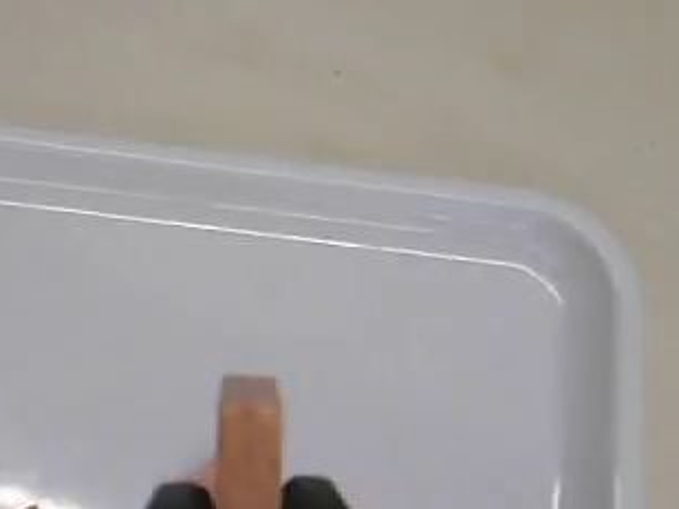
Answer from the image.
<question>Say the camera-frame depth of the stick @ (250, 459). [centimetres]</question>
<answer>11.2 cm</answer>
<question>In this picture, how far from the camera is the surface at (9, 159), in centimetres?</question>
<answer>29.6 cm</answer>
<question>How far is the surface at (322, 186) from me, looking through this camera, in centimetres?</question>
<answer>30.5 cm</answer>
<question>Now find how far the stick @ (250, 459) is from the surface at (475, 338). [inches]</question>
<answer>7.5 in</answer>
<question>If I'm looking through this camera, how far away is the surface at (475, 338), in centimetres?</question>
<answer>29.8 cm</answer>
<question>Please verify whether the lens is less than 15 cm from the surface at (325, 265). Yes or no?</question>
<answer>No</answer>
